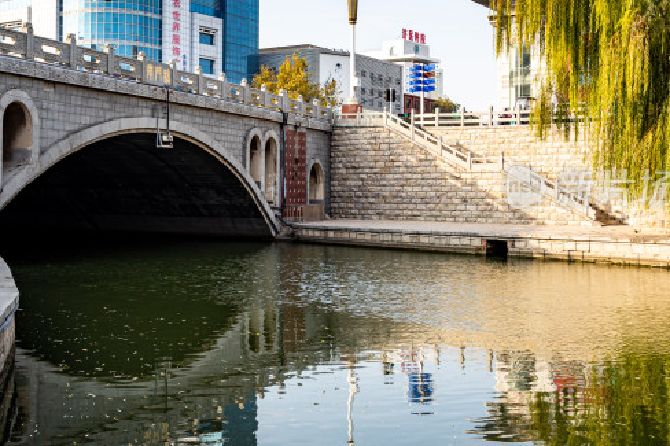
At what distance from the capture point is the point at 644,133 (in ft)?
70.1

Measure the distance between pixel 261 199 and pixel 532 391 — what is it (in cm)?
2073

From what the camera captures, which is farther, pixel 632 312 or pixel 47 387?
pixel 632 312

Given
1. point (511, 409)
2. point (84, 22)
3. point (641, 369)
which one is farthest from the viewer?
point (84, 22)

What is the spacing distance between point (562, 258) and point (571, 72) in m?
5.23

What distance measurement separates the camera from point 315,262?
72.9ft

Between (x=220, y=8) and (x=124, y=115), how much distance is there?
186 ft

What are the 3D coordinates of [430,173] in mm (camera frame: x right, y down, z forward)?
(3647, -1919, 31880)

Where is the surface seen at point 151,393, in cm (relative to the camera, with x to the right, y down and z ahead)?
(-198, 183, 873)

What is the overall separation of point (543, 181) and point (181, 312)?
738 inches

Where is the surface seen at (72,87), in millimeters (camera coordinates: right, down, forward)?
(-6598, -3411, 19899)

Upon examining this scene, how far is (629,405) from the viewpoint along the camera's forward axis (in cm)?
879

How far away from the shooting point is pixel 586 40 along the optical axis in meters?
23.4

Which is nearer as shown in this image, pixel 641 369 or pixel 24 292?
pixel 641 369

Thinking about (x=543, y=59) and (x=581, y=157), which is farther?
(x=581, y=157)

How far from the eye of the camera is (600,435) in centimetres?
780

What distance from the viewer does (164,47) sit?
226ft

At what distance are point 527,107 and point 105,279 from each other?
67.1ft

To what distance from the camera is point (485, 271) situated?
815 inches

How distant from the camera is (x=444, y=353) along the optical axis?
11.0 metres

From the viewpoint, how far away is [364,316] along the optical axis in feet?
45.3

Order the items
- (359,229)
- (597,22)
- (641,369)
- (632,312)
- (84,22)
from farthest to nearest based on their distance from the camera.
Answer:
(84,22), (359,229), (597,22), (632,312), (641,369)

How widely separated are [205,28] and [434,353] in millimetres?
66728
